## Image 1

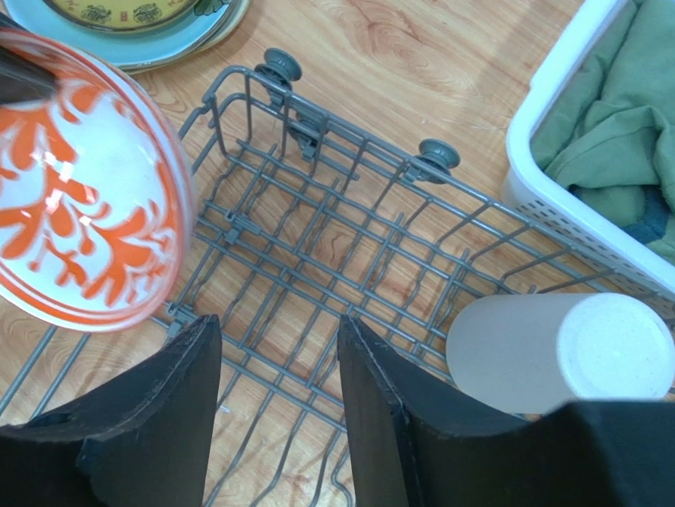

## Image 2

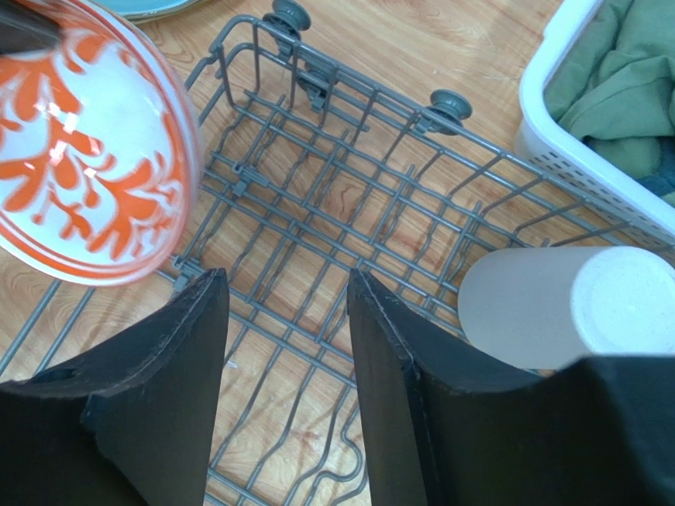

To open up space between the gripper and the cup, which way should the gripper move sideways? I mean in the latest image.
left
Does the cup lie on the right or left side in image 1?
right
